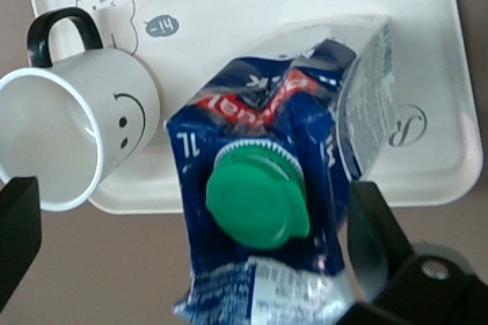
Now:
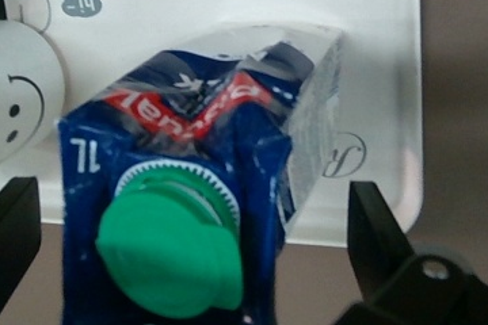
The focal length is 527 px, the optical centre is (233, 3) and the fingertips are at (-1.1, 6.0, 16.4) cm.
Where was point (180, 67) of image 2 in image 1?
[249, 70]
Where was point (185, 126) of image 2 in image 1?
[257, 115]
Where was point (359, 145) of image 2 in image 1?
[420, 115]
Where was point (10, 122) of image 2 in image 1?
[121, 132]
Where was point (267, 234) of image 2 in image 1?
[323, 183]
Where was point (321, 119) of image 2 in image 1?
[379, 96]
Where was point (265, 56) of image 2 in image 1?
[313, 53]
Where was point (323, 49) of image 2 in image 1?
[366, 38]
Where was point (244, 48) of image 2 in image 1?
[298, 47]
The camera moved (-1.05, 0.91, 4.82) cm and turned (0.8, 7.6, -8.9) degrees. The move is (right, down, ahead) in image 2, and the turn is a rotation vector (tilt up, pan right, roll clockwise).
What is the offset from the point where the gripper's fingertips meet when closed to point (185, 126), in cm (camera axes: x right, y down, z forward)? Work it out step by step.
Match in image 1: (257, 115)
Lens distortion: small
Corrected for the turn = (257, 115) rotated by (-0.8, -7.6, 8.9) degrees = (169, 120)
Shift in x = 169 − 185 = -16 px
Pixels from centre = 169 − 233 = -64 px
Depth = (focal length × move right − pixels from centre × move ahead) ÷ shift = (527 × (-1.05) − (-64) × 4.82) ÷ (-16) = (-553.35 − (-308.48)) ÷ (-16) = -244.87 ÷ (-16) = 15.3 cm
Right of the camera = (x − centre x) × depth ÷ focal length = (185 − 233) × 15.3 ÷ 527 = -1.4 cm
Down from the camera = (y − centre y) × depth ÷ focal length = (126 − 3) × 15.3 ÷ 527 = 3.6 cm
Offset = (right, down, depth) − fingertips = (-1.4, 3.6, 15.3) − (-1.1, 6.0, 16.4) = (-0.3, -2.4, -1.1) cm
Between the fingers? no
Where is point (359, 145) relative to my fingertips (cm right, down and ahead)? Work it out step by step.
Match in image 1: (420, 115)
Lens distortion: small
Corrected for the turn = (420, 115) rotated by (-0.8, -7.6, 8.9) degrees = (326, 140)
Shift in x = 326 − 359 = -33 px
Pixels from centre = 326 − 233 = 93 px
Depth = (focal length × move right − pixels from centre × move ahead) ÷ shift = (527 × (-1.05) − 93 × 4.82) ÷ (-33) = (-553.35 − 448.26) ÷ (-33) = -1001.61 ÷ (-33) = 30.4 cm
Right of the camera = (x − centre x) × depth ÷ focal length = (359 − 233) × 30.4 ÷ 527 = 7.3 cm
Down from the camera = (y − centre y) × depth ÷ focal length = (145 − 3) × 30.4 ÷ 527 = 8.2 cm
Offset = (right, down, depth) − fingertips = (7.3, 8.2, 30.4) − (-1.1, 6.0, 16.4) = (8.4, 2.2, 14.0) cm
Between the fingers? no
